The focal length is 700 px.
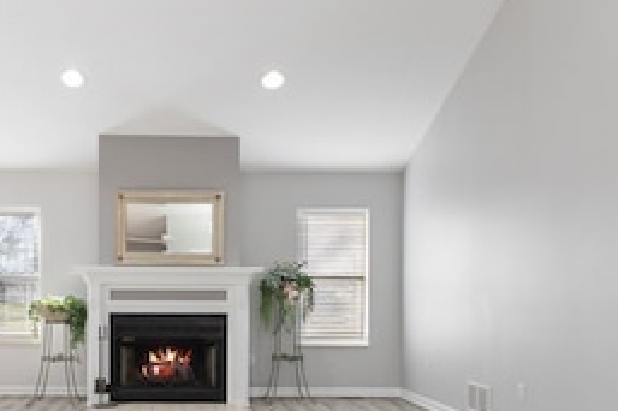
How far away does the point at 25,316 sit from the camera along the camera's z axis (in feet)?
24.1

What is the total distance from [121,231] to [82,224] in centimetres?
100

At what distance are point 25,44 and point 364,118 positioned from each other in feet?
10.5

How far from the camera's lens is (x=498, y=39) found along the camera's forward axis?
233 inches

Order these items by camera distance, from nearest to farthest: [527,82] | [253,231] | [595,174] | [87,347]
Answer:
[595,174] → [527,82] → [87,347] → [253,231]

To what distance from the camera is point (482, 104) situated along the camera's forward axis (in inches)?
242

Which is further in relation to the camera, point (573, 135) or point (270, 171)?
point (270, 171)

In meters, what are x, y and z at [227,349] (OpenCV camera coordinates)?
(-0.84, 1.45, 6.88)

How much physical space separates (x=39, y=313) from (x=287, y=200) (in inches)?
117

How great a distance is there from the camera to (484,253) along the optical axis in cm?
591

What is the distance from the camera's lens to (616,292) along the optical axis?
14.0ft

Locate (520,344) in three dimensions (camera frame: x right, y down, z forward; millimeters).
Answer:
(1453, 1016, 5248)

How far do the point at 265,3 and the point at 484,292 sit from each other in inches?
111

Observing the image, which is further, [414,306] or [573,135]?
[414,306]

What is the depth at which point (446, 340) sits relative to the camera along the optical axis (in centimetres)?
659

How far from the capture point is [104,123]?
678cm

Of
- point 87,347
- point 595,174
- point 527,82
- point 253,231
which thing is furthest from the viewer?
point 253,231

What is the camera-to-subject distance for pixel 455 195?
658 centimetres

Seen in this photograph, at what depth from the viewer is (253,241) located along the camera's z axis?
7.76 meters

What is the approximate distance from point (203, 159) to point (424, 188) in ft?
7.26

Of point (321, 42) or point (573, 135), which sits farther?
point (321, 42)

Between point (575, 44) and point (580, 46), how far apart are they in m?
0.06

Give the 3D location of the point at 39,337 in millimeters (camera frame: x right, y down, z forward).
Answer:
(-2985, 1447, 7244)
